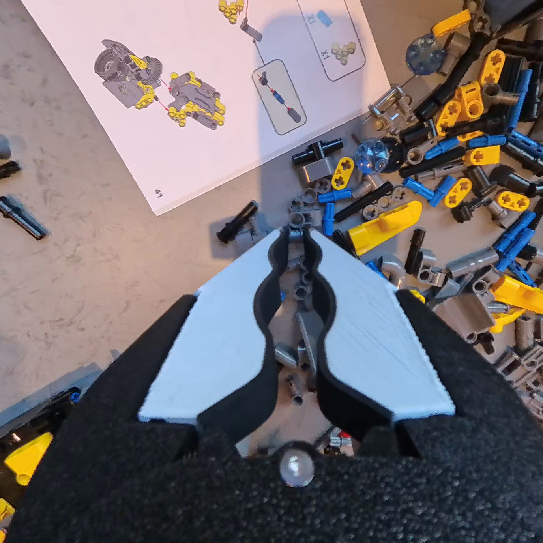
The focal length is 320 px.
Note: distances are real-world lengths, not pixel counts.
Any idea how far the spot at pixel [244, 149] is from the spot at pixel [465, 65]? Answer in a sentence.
The distance from the spot at pixel [244, 149] to the spot at pixel [465, 65] is 10.4 centimeters.
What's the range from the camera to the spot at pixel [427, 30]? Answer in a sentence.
The distance between the camera and the spot at pixel [427, 30] comes out to 13.1 centimeters.
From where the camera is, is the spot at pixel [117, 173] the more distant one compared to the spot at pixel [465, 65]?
yes
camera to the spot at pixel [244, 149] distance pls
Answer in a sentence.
The spot at pixel [244, 149] sits 15.1 centimeters from the camera.
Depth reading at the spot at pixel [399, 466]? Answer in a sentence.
In camera coordinates, the spot at pixel [399, 466] has a depth of 5.1 centimeters.
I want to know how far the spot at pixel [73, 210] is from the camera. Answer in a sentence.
In this image, the depth of the spot at pixel [73, 210] is roughly 16.5 centimeters.
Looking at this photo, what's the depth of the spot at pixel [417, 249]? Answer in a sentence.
In this image, the depth of the spot at pixel [417, 249] is roughly 15.4 centimeters.
